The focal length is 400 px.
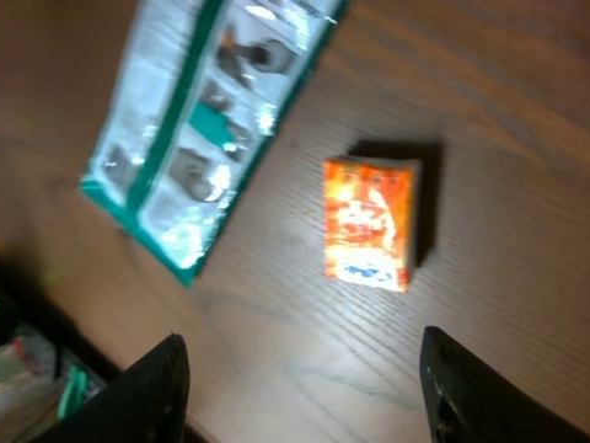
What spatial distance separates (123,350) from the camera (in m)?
0.43

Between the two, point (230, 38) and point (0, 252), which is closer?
point (230, 38)

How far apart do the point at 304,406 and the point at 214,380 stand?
0.09m

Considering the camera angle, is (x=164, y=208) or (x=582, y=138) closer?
(x=582, y=138)

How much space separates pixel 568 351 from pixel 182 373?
226 mm

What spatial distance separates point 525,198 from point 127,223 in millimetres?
302

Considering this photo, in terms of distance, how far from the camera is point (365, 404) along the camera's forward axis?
298mm

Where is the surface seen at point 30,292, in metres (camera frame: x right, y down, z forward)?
(-0.328, 0.087, 0.491)

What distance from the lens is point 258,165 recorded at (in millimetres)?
283

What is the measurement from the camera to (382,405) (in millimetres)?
292

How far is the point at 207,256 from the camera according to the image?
33.0cm

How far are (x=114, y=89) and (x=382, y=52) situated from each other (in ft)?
0.73

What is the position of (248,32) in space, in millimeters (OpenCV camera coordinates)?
(-29, -118, 249)

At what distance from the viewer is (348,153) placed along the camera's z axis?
0.816ft

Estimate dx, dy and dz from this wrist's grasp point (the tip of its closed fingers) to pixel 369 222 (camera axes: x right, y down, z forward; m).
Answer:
(0.042, -0.034, 0.130)

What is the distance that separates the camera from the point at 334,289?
0.28 meters

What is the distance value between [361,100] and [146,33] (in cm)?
16.9

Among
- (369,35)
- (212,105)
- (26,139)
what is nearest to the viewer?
(369,35)

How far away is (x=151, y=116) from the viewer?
0.996ft

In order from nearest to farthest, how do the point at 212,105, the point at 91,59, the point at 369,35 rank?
the point at 369,35 < the point at 212,105 < the point at 91,59

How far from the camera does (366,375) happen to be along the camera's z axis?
29.1 cm

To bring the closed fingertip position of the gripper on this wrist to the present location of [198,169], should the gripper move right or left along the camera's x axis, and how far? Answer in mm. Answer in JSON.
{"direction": "left", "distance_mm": 71}

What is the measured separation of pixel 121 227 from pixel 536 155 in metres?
0.34

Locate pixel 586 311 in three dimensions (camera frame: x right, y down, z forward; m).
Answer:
(0.157, 0.049, 0.212)

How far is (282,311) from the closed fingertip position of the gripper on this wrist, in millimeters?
218

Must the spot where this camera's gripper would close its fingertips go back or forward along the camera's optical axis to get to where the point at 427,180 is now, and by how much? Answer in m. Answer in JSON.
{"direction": "forward", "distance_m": 0.137}

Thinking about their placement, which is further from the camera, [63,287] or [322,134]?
[63,287]
